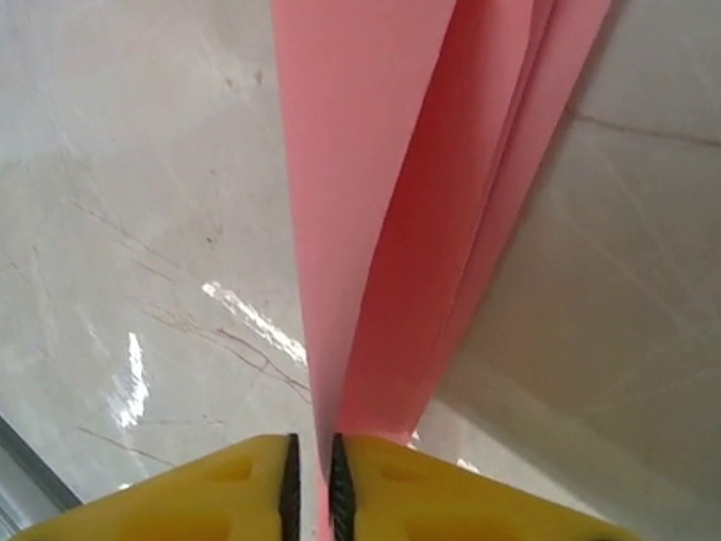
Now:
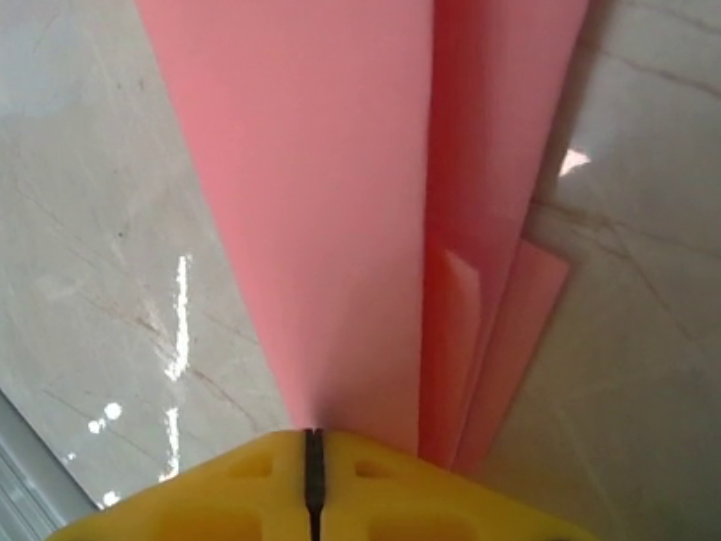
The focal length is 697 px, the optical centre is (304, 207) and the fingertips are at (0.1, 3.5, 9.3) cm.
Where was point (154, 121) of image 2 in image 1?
[268, 113]
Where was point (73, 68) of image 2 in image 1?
[173, 68]
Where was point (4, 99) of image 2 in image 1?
[77, 110]
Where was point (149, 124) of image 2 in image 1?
[261, 117]
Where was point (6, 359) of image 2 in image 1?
[30, 396]
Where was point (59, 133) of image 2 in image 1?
[143, 139]
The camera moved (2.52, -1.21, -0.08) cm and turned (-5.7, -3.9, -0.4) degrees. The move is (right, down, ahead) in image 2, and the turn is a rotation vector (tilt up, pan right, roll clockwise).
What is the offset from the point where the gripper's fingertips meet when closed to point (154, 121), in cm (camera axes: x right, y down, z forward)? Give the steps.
Match in image 1: (268, 113)
Lens distortion: small
Without the rotation = (268, 113) rotated by (5.7, 3.9, 0.4) degrees = (316, 41)
Disparity in x = 316 - 154 = 162 px
Pixels from centre = 316 - 304 = 12 px
Depth = (focal length * move right - pixels from centre * move ahead) / disparity = (697 * 2.52 - 12 * (-0.08)) / 162 = (1756.44 - (-0.96)) / 162 = 1757.4 / 162 = 10.8 cm
Right of the camera = (x - centre x) * depth / focal length = (154 - 304) * 10.8 / 697 = -2.3 cm
Down from the camera = (y - centre y) * depth / focal length = (121 - 207) * 10.8 / 697 = -1.3 cm
Offset = (right, down, depth) - fingertips = (-2.3, -1.3, 10.8) - (0.1, 3.5, 9.3) = (-2.4, -4.8, 1.5) cm
Between the fingers? no
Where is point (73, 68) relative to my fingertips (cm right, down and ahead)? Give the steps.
Match in image 1: (173, 68)
Lens distortion: small
Without the rotation = (173, 68) rotated by (5.7, 3.9, 0.4) degrees = (220, -5)
Disparity in x = 220 - 73 = 147 px
Pixels from centre = 220 - 304 = -84 px
Depth = (focal length * move right - pixels from centre * move ahead) / disparity = (697 * 2.52 - (-84) * (-0.08)) / 147 = (1756.44 - 6.72) / 147 = 1749.72 / 147 = 11.9 cm
Right of the camera = (x - centre x) * depth / focal length = (73 - 304) * 11.9 / 697 = -3.9 cm
Down from the camera = (y - centre y) * depth / focal length = (68 - 207) * 11.9 / 697 = -2.4 cm
Offset = (right, down, depth) - fingertips = (-3.9, -2.4, 11.9) - (0.1, 3.5, 9.3) = (-4.0, -5.9, 2.6) cm
Between the fingers? no
